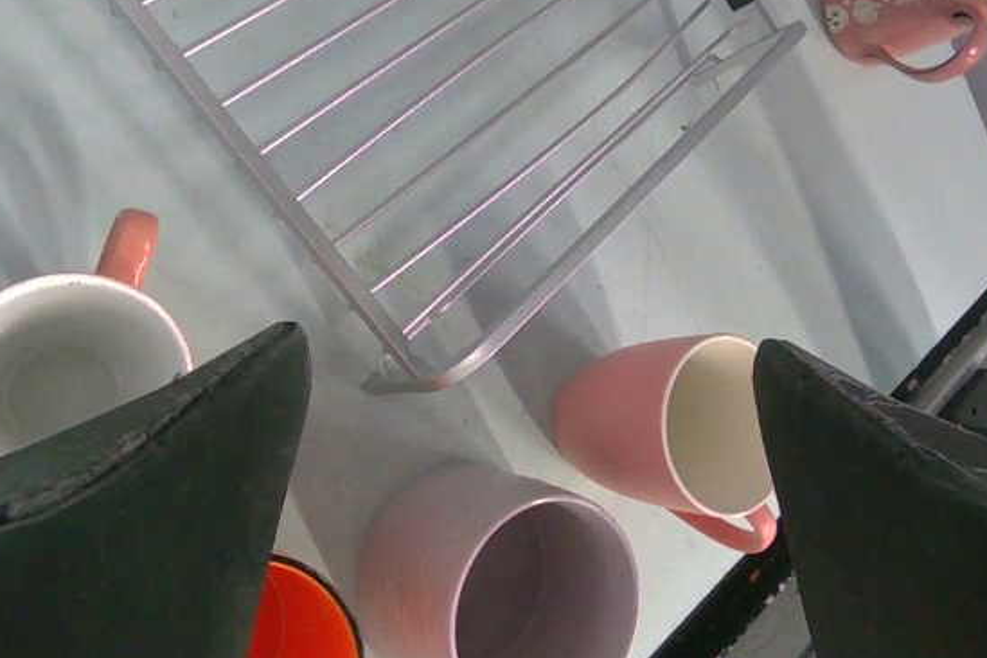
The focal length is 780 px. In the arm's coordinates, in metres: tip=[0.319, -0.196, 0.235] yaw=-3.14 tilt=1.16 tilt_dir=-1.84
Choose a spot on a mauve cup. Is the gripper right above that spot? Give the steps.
Mauve cup: pixel (497, 574)
Spot straight below the gripper: (261, 394)
Error right in the image: about 0.118 m
Error up in the image: about -0.086 m
Image right, in the arm's axes = (cos(yaw), sin(yaw)) = (cos(-3.14), sin(-3.14)) = (-1.000, -0.002)
Image up, in the arm's axes = (-sin(yaw), cos(yaw)) = (0.002, -1.000)
Move = error right * image right + error up * image up = 0.118 * (-1.000, -0.002) + (-0.086) * (0.002, -1.000) = (-0.118, 0.086) m
New position = tip + move = (0.319, -0.196) + (-0.118, 0.086) = (0.201, -0.110) m
Length of the move = sqrt((-0.118)^2 + 0.086^2) = 0.146 m
Lined up (within 0.02 m)? 0.146 >= 0.02, so no
